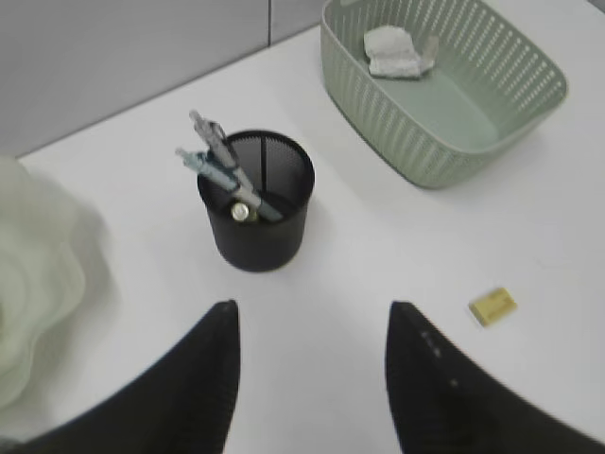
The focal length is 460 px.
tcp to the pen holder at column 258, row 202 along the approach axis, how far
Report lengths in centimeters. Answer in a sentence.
For the fingertips to be even with the pen holder at column 258, row 202, the arm must advance 19.3 cm.

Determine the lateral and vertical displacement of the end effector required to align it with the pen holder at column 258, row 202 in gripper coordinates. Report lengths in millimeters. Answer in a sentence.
Move the gripper 33 mm to the left and 35 mm down.

